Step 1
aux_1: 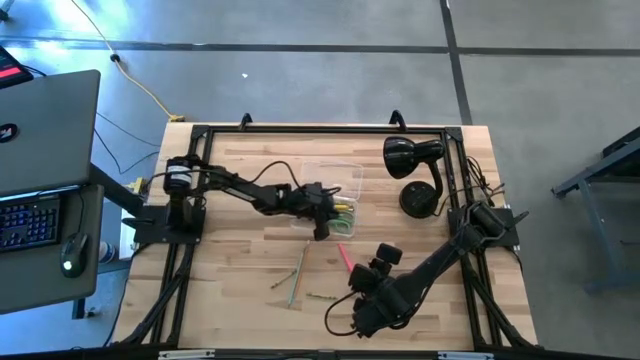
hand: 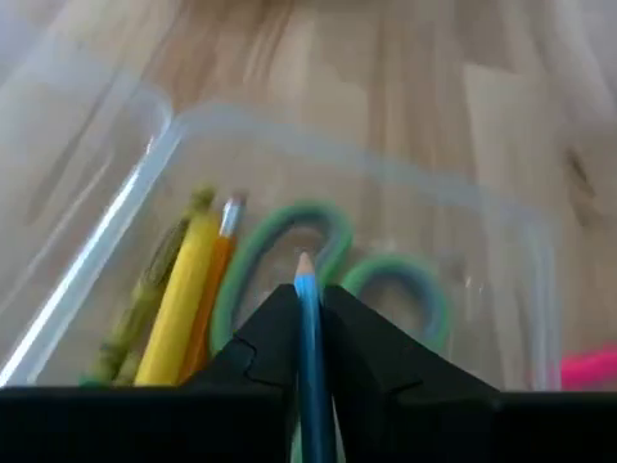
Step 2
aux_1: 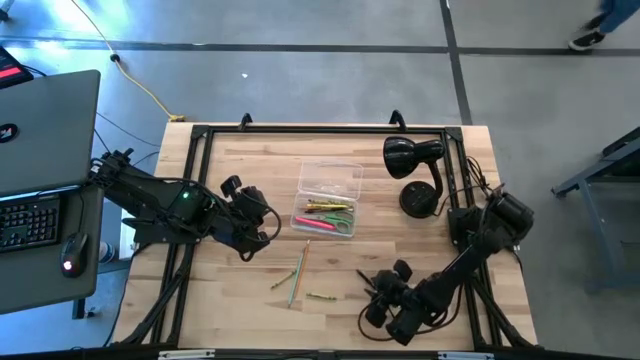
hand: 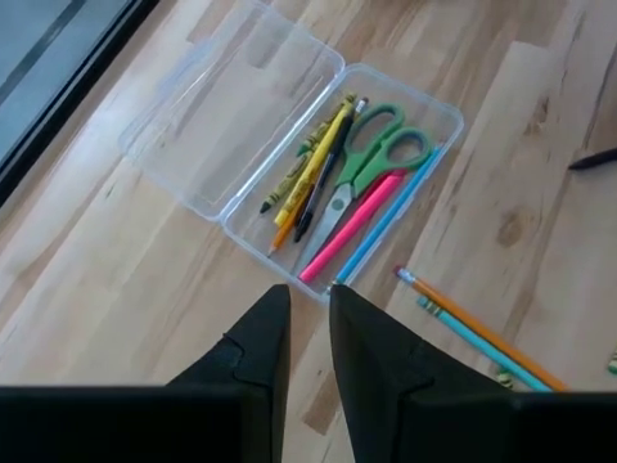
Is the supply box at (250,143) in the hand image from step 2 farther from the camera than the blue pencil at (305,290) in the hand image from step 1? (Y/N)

Y

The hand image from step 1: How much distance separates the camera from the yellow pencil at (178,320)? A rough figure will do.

0.13 m

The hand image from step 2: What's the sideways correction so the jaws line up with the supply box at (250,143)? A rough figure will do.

0.04 m to the left

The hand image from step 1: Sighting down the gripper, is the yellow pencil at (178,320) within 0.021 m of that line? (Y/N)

N

